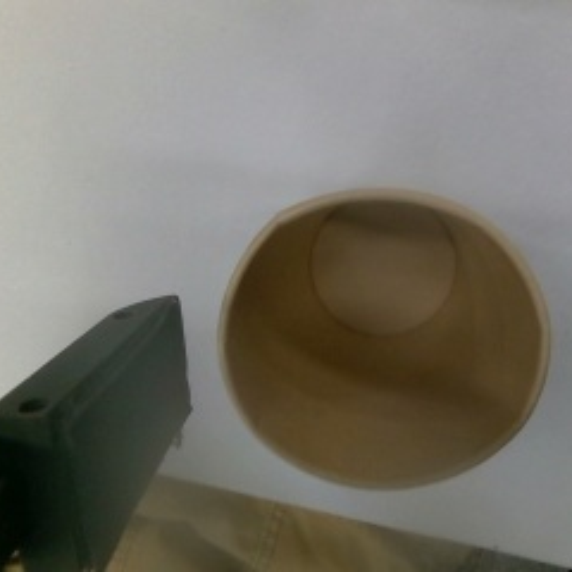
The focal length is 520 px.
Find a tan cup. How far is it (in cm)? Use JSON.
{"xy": [387, 334], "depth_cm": 19.4}
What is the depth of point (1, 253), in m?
0.20
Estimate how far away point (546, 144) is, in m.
0.18
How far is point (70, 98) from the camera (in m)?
0.18
